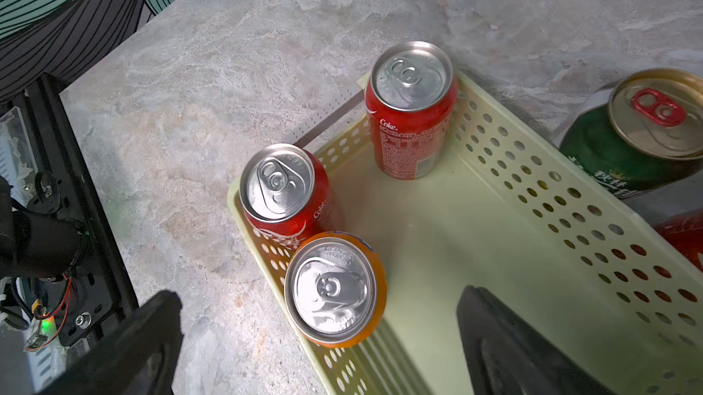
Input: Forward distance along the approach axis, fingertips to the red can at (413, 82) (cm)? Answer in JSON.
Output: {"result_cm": 15.3}
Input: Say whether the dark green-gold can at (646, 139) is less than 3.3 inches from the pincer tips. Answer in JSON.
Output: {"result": false}
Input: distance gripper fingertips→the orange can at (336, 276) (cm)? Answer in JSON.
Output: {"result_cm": 7.4}
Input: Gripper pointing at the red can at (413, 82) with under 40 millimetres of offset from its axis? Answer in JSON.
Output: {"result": false}
